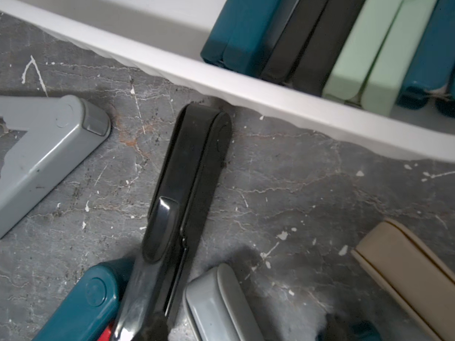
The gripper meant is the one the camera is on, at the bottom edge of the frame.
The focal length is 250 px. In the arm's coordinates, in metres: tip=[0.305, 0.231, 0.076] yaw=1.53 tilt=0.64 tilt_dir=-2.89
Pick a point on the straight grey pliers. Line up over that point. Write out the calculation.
Straight grey pliers: at (225, 329)
Where the gripper would land: (272, 284)
Error right in the image ≈ -0.020 m
Error up in the image ≈ -0.016 m
Image right, in the arm's axes = (cos(yaw), sin(yaw)) = (cos(1.53), sin(1.53)) = (0.041, 0.999)
Image up, in the arm's axes = (-sin(yaw), cos(yaw)) = (-0.999, 0.041)
Move = error right * image right + error up * image up = -0.020 * (0.041, 0.999) + (-0.016) * (-0.999, 0.041) = (0.015, -0.021) m
New position = tip + move = (0.305, 0.231) + (0.015, -0.021) = (0.320, 0.210) m
Distance to move = sqrt(0.015^2 + (-0.021)^2) = 0.026 m
Lined up before the move (within 0.02 m)? 0.026 >= 0.02, so no
